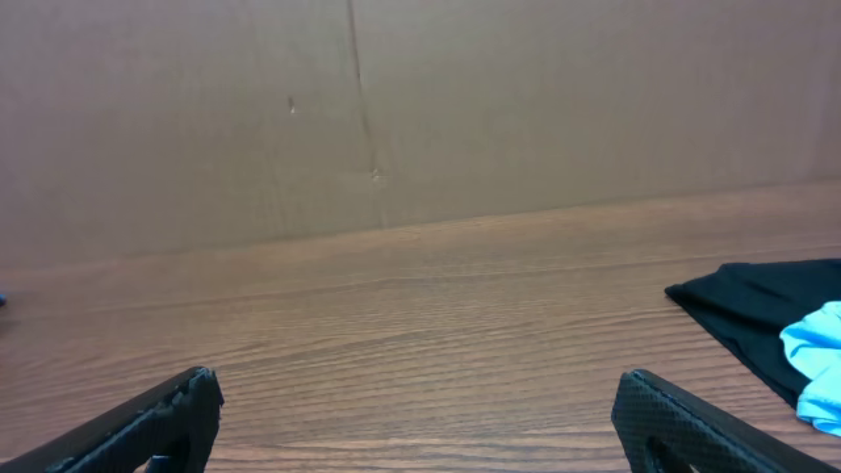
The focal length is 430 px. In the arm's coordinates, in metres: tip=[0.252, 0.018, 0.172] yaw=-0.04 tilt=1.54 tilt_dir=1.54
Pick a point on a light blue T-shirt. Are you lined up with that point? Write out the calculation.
Light blue T-shirt: pixel (810, 337)
Spot straight below the gripper: below the picture
Offset right in the picture: about 0.268 m
Offset up in the picture: about 0.181 m
Picture right, in the arm's axes = (cos(yaw), sin(yaw)) = (cos(-0.04), sin(-0.04)) = (0.999, -0.040)
Picture up, in the arm's axes = (-sin(yaw), cos(yaw)) = (0.040, 0.999)
Move = offset right * picture right + offset up * picture up = 0.268 * (0.999, -0.040) + 0.181 * (0.040, 0.999) = (0.275, 0.170) m
Target = tip + move = (0.252, 0.018) + (0.275, 0.170) = (0.527, 0.188) m
Length of the move = sqrt(0.275^2 + 0.170^2) = 0.323 m
Lined up (within 0.02 m)? 0.323 >= 0.02, so no
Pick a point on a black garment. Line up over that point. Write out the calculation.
Black garment: pixel (745, 301)
Spot straight below the gripper: below the picture
Offset right in the picture: about 0.259 m
Offset up in the picture: about 0.234 m
Picture right, in the arm's axes = (cos(yaw), sin(yaw)) = (cos(-0.04), sin(-0.04)) = (0.999, -0.040)
Picture up, in the arm's axes = (-sin(yaw), cos(yaw)) = (0.040, 0.999)
Move = offset right * picture right + offset up * picture up = 0.259 * (0.999, -0.040) + 0.234 * (0.040, 0.999) = (0.268, 0.223) m
Target = tip + move = (0.252, 0.018) + (0.268, 0.223) = (0.520, 0.241) m
Length of the move = sqrt(0.268^2 + 0.223^2) = 0.349 m
Already lined up (within 0.02 m)? 0.349 >= 0.02, so no
